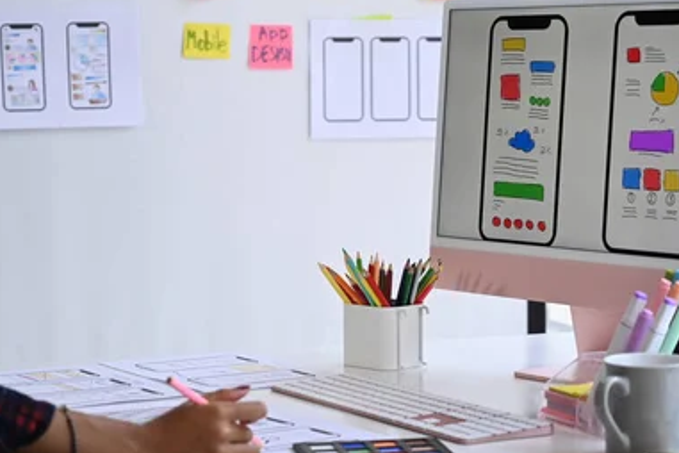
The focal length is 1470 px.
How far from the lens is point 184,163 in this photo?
290 centimetres

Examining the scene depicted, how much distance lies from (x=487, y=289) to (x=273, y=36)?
1213 mm

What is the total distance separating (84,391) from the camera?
5.58ft

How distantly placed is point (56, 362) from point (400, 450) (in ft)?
5.25

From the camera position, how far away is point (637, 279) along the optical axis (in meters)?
1.68

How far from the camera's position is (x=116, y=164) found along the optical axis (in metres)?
2.86

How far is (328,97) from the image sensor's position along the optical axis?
2961 millimetres

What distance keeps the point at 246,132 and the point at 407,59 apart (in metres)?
0.37

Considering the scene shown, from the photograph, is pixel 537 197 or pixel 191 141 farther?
pixel 191 141

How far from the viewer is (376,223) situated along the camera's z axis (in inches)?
119

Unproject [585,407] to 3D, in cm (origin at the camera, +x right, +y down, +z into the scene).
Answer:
(24, 18, 145)

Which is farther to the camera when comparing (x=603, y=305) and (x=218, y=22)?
(x=218, y=22)

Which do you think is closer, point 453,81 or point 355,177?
point 453,81

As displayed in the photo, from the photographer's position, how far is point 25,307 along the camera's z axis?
112 inches

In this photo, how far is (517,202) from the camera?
1.80 m

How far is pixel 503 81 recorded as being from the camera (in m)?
1.80

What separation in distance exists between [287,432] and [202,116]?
4.96ft

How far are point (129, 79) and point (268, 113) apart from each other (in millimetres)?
286

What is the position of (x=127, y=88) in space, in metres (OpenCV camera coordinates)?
(-0.41, -0.27, 2.85)

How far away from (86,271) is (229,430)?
1627mm

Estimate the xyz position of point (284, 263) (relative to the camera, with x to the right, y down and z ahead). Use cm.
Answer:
(-11, 7, 297)
